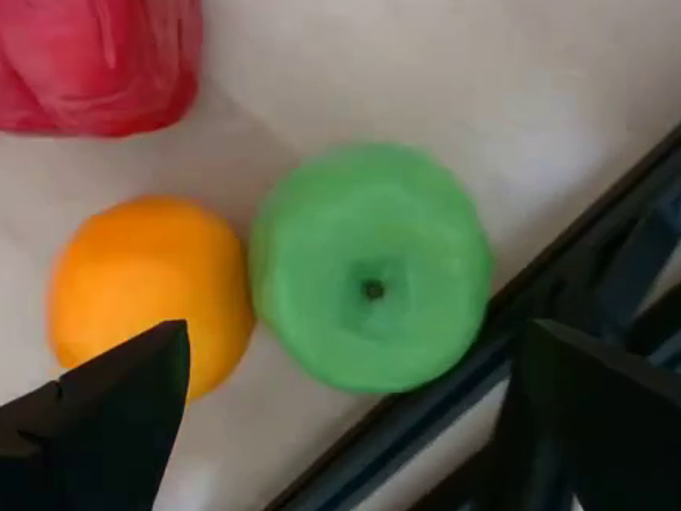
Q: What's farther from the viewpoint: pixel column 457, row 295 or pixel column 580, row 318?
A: Pixel column 580, row 318 is further away.
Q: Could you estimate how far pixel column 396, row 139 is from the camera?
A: Close to 20.4 cm.
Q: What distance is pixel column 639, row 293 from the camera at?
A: Pixel column 639, row 293 sits about 19.8 cm away.
